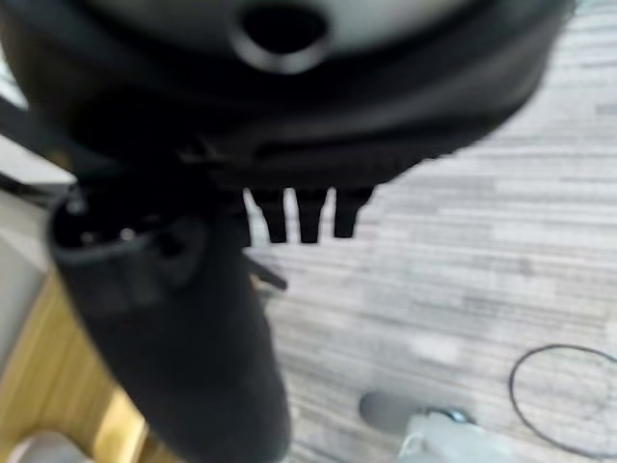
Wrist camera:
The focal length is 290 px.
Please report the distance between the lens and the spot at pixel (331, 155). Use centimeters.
Roughly 6 centimeters.
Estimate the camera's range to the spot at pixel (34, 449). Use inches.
Roughly 16 inches.
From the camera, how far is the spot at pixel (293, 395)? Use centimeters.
Roughly 60 centimeters.
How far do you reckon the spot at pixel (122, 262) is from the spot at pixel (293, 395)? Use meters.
Roughly 0.63 meters.
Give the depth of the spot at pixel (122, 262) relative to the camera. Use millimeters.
Roughly 63 millimeters.
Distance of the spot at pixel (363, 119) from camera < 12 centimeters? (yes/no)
Yes.
